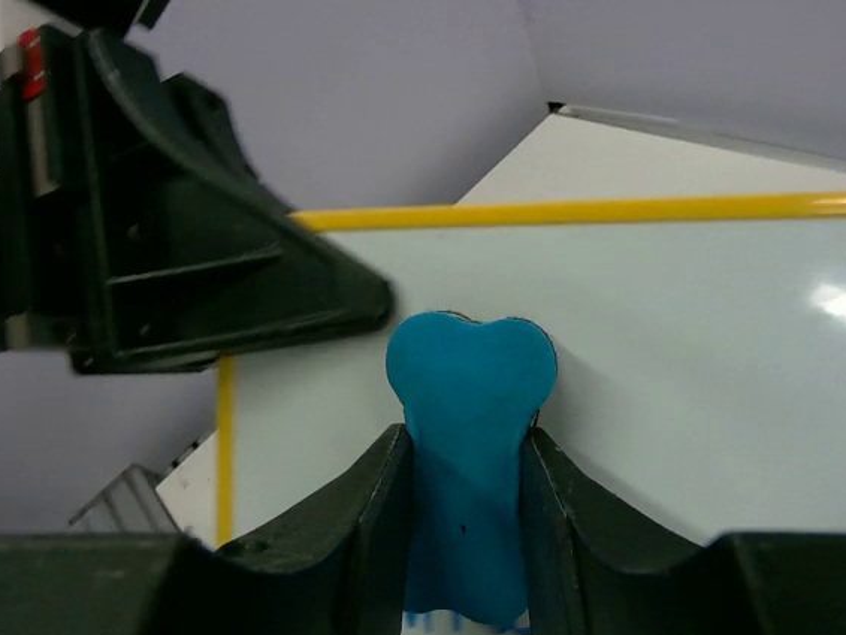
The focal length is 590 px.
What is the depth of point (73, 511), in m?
0.65
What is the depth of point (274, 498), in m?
0.17
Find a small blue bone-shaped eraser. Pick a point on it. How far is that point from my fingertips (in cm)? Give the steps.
Where the fingertips would meet: pixel (456, 430), depth ≈ 14.9 cm
Small blue bone-shaped eraser: pixel (473, 381), depth ≈ 12.9 cm
Forward = object depth - fingertip depth = 12.9 - 14.9 = -2.0 cm
Right of the fingertips ≈ 0.4 cm
Down from the fingertips ≈ -1.3 cm
Straight-line distance = √(forward² + right² + down²) = √((-2.0)² + 0.4² + (-1.3)²) = 2.4 cm
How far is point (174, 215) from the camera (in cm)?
17.3
